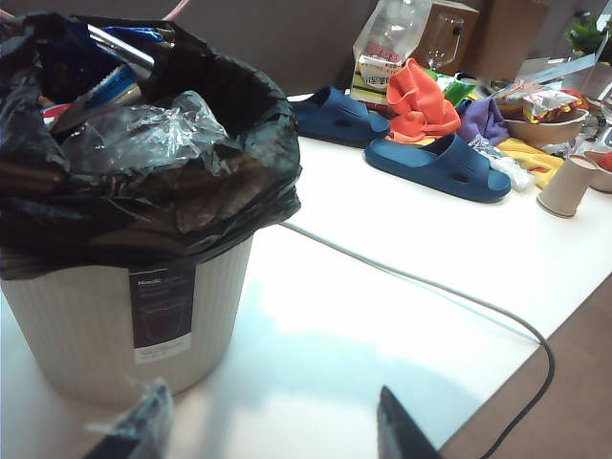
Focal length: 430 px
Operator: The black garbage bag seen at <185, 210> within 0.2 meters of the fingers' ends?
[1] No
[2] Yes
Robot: 2
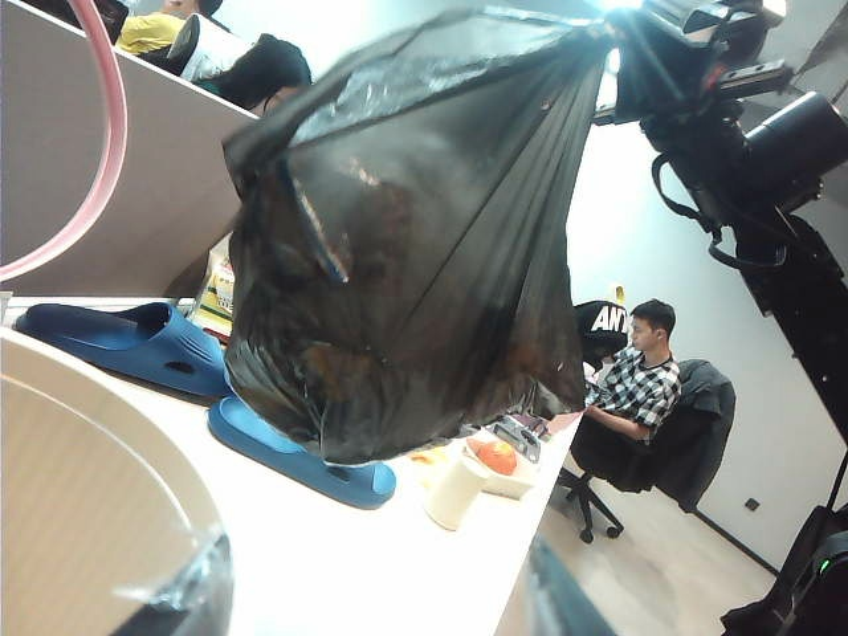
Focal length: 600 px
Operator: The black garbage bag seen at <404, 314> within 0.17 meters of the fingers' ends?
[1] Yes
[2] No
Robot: 2
